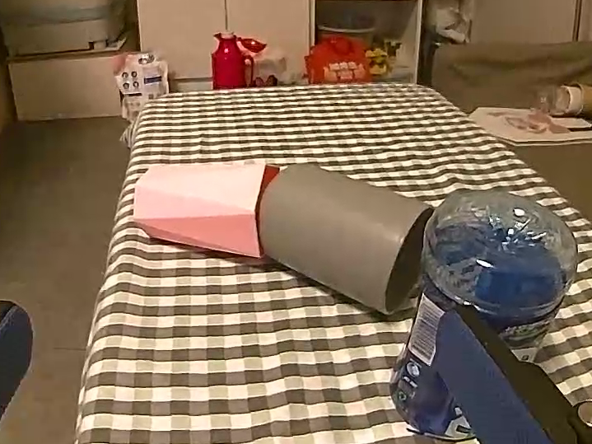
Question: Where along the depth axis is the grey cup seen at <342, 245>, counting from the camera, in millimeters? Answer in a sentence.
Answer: Along the camera's viewing axis, the grey cup seen at <342, 245> is 282 millimeters out.

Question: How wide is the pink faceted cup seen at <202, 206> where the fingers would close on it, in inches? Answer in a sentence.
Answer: The breadth of the pink faceted cup seen at <202, 206> is about 2.3 inches.

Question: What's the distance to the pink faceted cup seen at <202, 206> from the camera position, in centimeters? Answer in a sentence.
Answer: The depth of the pink faceted cup seen at <202, 206> is 33.1 centimeters.

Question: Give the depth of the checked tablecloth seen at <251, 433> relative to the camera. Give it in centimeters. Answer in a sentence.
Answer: The camera sees the checked tablecloth seen at <251, 433> at a depth of 22.3 centimeters.

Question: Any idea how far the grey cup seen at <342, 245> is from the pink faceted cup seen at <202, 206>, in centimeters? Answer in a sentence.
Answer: The 3D distance between the grey cup seen at <342, 245> and the pink faceted cup seen at <202, 206> comes to 9.7 centimeters.

